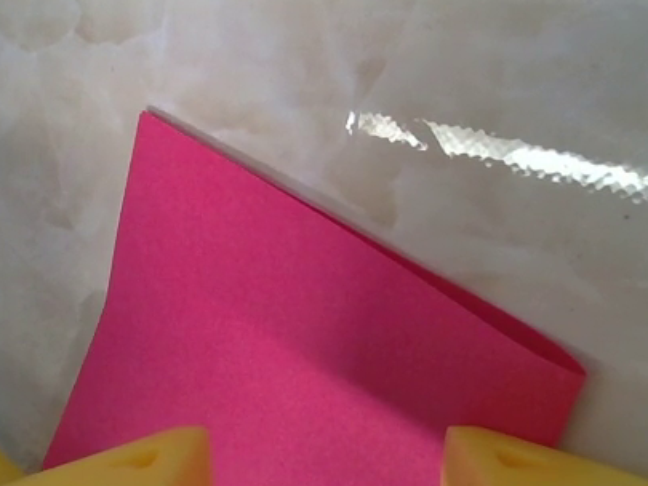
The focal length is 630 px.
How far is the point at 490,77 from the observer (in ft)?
0.275

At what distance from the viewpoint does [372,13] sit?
9.3 cm

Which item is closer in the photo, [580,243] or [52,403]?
[580,243]

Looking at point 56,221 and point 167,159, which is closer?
point 167,159

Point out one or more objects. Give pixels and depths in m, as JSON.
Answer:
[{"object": "paper", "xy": [295, 326], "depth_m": 0.109}]

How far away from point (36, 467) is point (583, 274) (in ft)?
0.513

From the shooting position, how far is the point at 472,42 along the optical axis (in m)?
0.084

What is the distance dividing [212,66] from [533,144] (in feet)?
0.198

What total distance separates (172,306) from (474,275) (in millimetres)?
66

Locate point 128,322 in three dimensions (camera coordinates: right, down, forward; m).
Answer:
(-0.043, 0.017, 0.138)

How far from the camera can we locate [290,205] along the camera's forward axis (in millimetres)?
106

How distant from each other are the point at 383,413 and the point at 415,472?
10 mm

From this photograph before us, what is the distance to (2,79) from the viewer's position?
0.157 meters

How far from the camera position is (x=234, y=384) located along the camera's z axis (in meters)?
0.121

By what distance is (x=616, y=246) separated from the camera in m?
0.078

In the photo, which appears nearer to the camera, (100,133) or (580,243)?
(580,243)

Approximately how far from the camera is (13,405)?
0.176m

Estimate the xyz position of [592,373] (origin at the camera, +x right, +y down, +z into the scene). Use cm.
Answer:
(3.5, 1.7, 8.2)
